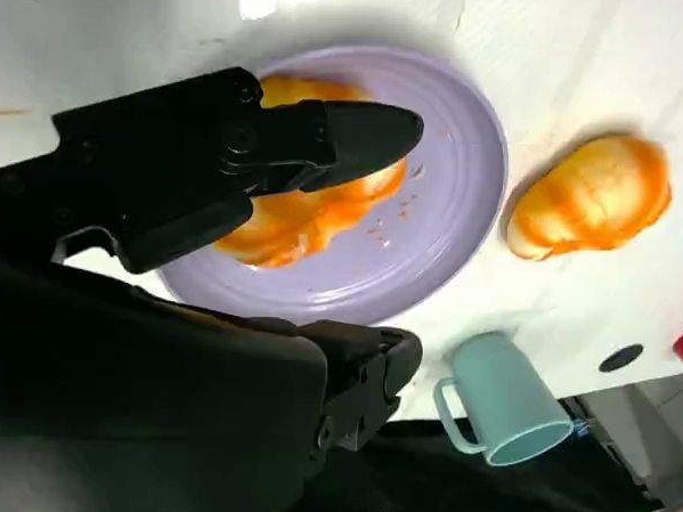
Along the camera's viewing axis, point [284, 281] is 28.3 cm out.
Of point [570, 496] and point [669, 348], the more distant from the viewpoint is point [570, 496].
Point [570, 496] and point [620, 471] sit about 12.2 cm from each other.
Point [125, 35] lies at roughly 17.5 cm from the camera.
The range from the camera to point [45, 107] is 18.4 cm.
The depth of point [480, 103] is 21.1 cm.
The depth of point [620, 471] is 79.4 cm.
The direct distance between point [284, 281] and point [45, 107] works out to 15.4 cm.
